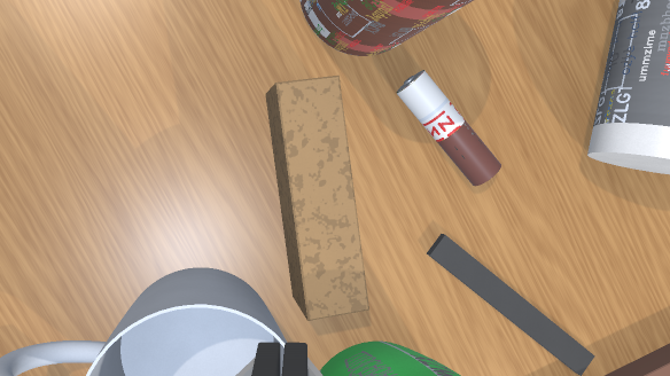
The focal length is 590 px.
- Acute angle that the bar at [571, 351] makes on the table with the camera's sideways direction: 38 deg
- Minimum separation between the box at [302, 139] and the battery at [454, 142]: 3.9 centimeters
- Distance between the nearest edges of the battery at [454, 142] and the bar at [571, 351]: 3.0 centimeters
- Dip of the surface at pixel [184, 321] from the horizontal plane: 0 deg
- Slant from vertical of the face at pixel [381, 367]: 5 deg
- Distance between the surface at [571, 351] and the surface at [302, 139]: 20.0 centimeters
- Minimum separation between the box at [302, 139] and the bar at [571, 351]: 4.7 centimeters
